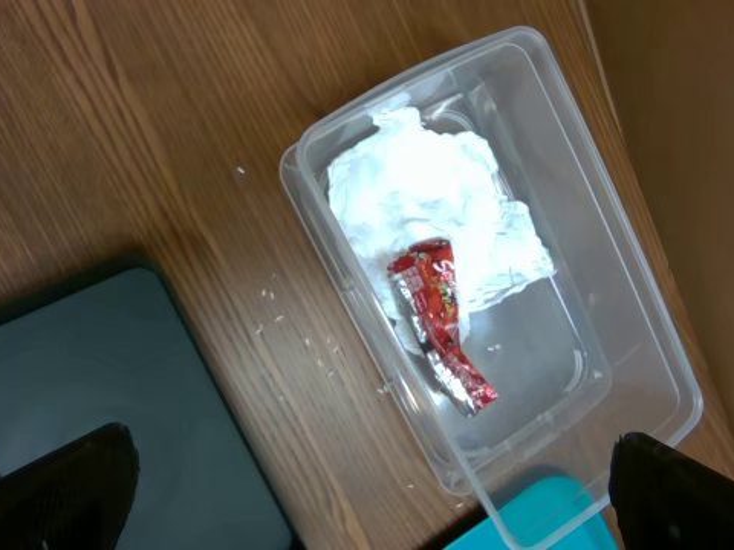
Work out whether pixel (x=213, y=524) or pixel (x=647, y=466) is the more distant one.
Answer: pixel (x=213, y=524)
Work out whether pixel (x=64, y=223) or pixel (x=549, y=255) is the more distant one.
Answer: pixel (x=549, y=255)
Estimate how far from the lens pixel (x=239, y=262) is. Measure in inches.
Answer: 14.8
Is pixel (x=201, y=488) less than 30 inches away from where the picture was taken? Answer yes or no.
Answer: yes
Distance between pixel (x=64, y=223) and pixel (x=609, y=291) please
Measure in inches.
Answer: 16.0
Can you tell how far pixel (x=609, y=291) is from the camera? Measure in inches.
Answer: 15.3
Not the pixel distance, the real one: how far is pixel (x=549, y=255) from pixel (x=201, y=488)? Measure in inches.
Answer: 13.1
How long would a straight line from pixel (x=239, y=262) to pixel (x=647, y=466) be? Measure in inches.
Answer: 12.9
